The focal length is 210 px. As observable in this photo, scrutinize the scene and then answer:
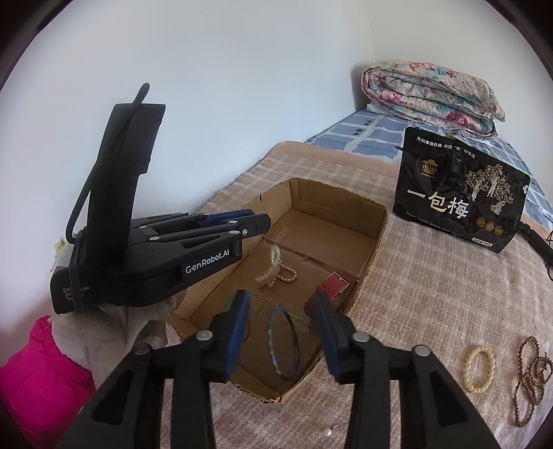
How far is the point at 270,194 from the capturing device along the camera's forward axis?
0.313 metres

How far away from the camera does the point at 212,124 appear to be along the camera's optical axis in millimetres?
378

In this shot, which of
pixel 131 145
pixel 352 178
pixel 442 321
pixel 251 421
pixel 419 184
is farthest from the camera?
pixel 352 178

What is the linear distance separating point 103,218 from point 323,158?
1.614ft

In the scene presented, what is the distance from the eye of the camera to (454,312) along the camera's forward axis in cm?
18.6

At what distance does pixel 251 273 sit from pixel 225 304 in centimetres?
5.5

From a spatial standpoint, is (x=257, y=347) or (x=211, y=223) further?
(x=257, y=347)

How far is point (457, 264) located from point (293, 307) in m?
0.250

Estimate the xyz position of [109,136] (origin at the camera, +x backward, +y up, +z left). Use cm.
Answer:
(-6.5, 4.7, 7.7)

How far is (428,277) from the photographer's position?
23.0 cm

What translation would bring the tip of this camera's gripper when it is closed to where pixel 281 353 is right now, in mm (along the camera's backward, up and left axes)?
(-73, -84, -2)

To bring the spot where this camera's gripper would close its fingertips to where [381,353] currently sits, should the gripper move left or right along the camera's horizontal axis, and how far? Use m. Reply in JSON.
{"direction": "right", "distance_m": 0.037}

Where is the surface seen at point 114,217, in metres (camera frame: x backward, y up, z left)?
(-0.079, 0.011, 0.078)

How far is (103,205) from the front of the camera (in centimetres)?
7.3

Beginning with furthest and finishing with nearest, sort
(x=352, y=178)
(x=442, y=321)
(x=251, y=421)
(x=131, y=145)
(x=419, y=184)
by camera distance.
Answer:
1. (x=352, y=178)
2. (x=419, y=184)
3. (x=442, y=321)
4. (x=251, y=421)
5. (x=131, y=145)

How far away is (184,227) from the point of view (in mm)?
171

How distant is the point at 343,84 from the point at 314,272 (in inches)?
35.23

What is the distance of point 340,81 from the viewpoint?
0.697 meters

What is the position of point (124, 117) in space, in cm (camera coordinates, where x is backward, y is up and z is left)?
(-6.7, 5.7, 7.2)

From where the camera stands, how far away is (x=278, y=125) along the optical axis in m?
0.533

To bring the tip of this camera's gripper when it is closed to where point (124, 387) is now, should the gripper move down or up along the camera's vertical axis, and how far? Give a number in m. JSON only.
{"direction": "down", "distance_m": 0.016}

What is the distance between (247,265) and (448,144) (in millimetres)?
341

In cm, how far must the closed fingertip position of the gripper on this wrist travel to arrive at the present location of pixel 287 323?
11.2

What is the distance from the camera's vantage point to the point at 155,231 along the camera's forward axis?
0.146 metres

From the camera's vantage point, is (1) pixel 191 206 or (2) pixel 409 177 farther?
(1) pixel 191 206

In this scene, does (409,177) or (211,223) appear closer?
(211,223)

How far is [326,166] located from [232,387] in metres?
0.453
